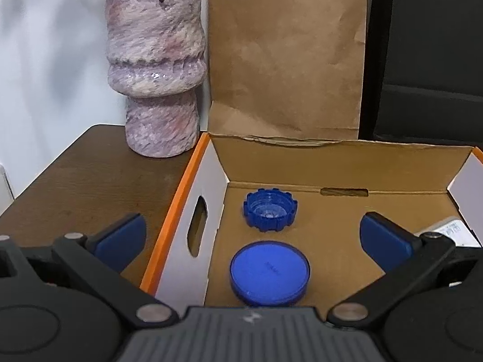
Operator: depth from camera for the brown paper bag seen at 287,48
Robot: That's 41.0 centimetres.
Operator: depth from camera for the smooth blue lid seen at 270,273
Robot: That's 25.9 centimetres.
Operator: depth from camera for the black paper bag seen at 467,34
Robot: That's 32.9 centimetres.
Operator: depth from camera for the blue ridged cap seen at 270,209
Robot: That's 33.0 centimetres.
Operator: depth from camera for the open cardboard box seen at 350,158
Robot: That's 37.1 centimetres.
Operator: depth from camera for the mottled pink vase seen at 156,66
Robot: That's 38.2 centimetres.
